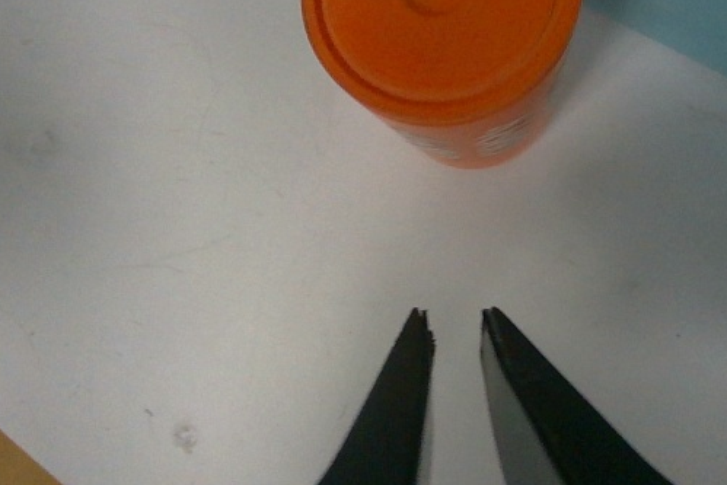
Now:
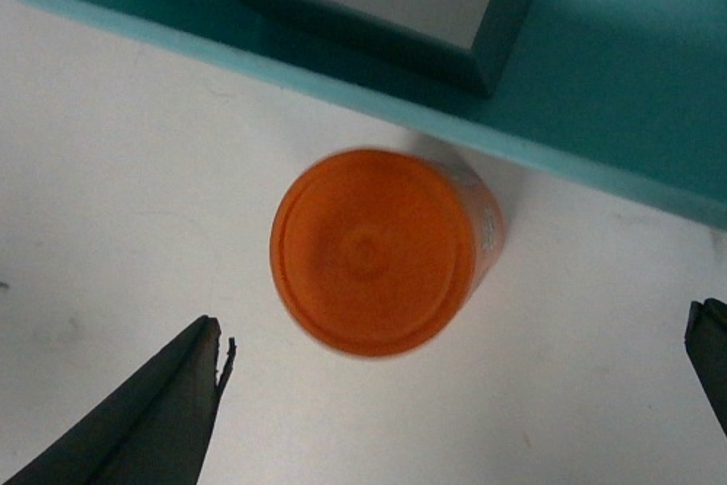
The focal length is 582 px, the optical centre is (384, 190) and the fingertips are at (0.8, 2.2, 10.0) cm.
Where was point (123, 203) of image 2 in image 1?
[123, 8]
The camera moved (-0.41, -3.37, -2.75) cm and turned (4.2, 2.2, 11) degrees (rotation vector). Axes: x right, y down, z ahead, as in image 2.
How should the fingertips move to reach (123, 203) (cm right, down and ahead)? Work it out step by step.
In image 1: (123, 8)
Lens distortion: small
Corrected for the turn = (123, 8) rotated by (-4.2, -2.2, -11) degrees = (74, 106)
Shift in y = 106 - 203 = -97 px
Pixels from centre = 106 - 190 = -84 px
Depth = (focal length * move down - pixels from centre * move ahead) / shift = (582 * (-3.37) - (-84) * (-2.75)) / (-97) = (-1961.34 - 231) / (-97) = -2192.34 / (-97) = 22.6 cm
Right of the camera = (x - centre x) * depth / focal length = (123 - 384) * 22.6 / 582 = -10.1 cm
Down from the camera = (y - centre y) * depth / focal length = (203 - 190) * 22.6 / 582 = 0.5 cm
Offset = (right, down, depth) - fingertips = (-10.1, 0.5, 22.6) - (0.8, 2.2, 10.0) = (-10.9, -1.7, 12.6) cm
If I closed now, would that point be between the fingertips? no
